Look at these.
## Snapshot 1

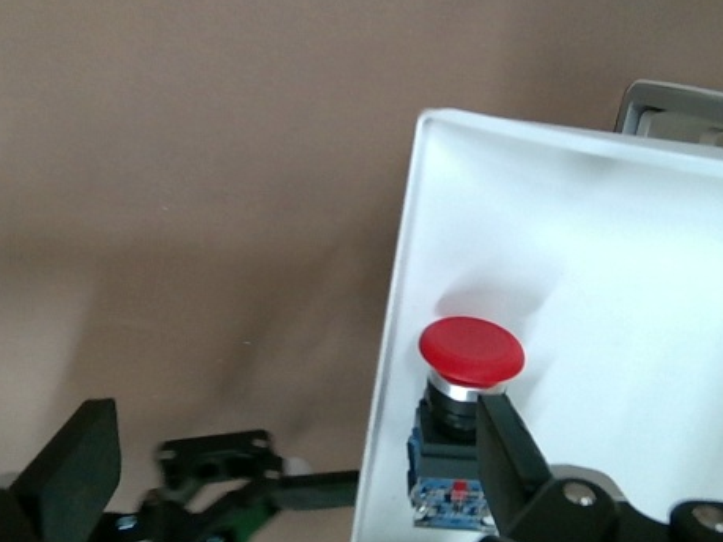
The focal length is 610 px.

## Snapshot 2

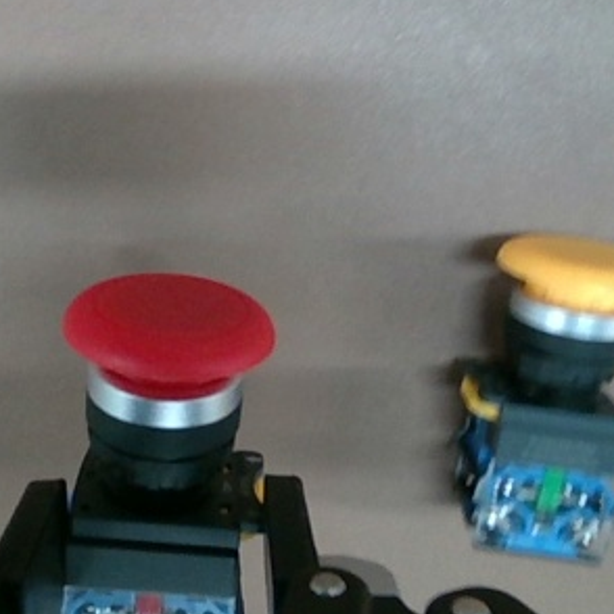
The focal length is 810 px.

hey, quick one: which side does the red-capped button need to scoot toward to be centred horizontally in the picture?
right
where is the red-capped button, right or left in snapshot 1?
right
